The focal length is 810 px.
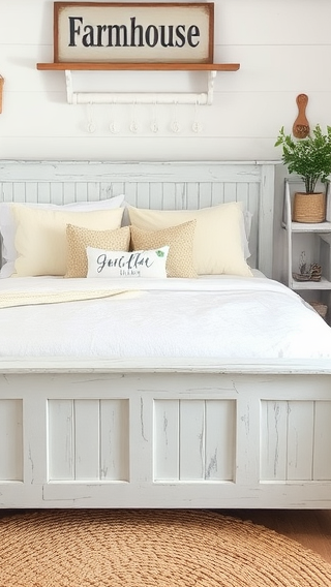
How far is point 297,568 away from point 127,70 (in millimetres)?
2784

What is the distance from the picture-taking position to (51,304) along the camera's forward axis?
123 inches

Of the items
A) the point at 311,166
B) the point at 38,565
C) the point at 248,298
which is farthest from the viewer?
the point at 311,166

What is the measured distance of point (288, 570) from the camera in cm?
248

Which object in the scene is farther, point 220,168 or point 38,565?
point 220,168

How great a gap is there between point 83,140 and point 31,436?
2.24 m

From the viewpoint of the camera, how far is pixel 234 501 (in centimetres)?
264

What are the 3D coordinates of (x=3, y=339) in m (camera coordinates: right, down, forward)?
(-0.54, 0.15, 2.69)

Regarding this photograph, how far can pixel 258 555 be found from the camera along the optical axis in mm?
2570

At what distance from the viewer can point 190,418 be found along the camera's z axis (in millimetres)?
2606

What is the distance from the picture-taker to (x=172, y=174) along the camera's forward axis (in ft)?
14.1

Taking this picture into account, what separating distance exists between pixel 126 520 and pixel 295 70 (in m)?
2.70

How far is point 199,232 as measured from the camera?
3931mm

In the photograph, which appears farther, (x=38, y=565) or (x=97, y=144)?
(x=97, y=144)

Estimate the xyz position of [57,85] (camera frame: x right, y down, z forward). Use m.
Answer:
(-0.59, -1.14, 4.35)

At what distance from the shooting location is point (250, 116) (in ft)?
14.6

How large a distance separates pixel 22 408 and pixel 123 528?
527 mm

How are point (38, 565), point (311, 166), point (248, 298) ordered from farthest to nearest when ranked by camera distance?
point (311, 166) > point (248, 298) > point (38, 565)

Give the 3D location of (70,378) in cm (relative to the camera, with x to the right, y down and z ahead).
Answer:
(-30, 27, 255)

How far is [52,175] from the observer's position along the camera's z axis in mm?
4280

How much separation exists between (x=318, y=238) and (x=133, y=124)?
1.21m

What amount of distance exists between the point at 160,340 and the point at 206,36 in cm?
222

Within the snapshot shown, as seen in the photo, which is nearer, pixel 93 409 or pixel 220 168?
pixel 93 409
